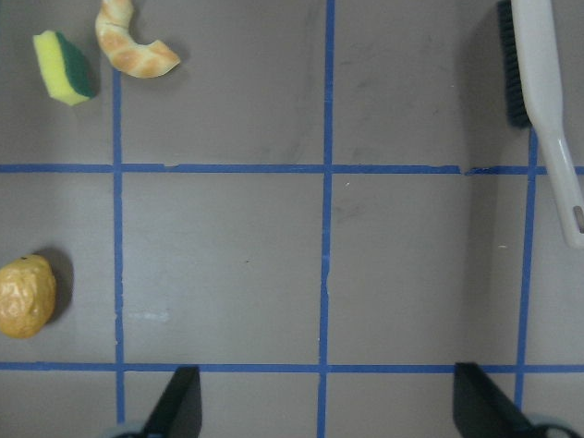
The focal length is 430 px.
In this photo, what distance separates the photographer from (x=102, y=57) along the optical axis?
492 mm

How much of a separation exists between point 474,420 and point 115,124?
1.582ft

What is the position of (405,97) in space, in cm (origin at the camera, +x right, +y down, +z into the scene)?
(13.1, -14.1, 49.1)

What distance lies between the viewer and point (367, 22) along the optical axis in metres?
0.485

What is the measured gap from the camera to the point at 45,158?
50.0 centimetres

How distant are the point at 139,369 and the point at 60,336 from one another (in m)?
0.104

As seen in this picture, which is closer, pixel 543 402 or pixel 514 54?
pixel 514 54

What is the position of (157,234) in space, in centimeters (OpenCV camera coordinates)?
(-15.9, 1.8, 50.7)

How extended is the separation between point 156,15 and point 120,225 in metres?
0.247

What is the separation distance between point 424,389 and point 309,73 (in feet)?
1.323

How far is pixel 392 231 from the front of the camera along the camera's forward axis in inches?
19.87

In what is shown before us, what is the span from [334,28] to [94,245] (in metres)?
0.378

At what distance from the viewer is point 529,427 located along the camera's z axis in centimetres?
11.1

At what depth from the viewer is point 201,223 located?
50.6cm

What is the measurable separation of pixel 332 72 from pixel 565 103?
10.82 inches

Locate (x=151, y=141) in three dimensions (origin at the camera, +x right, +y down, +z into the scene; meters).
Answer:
(-0.164, -0.090, 0.498)

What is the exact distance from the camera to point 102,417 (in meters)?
0.528

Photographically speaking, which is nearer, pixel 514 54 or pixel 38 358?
pixel 514 54

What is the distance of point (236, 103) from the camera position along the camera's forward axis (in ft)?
1.619

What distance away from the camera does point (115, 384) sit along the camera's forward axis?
0.524m
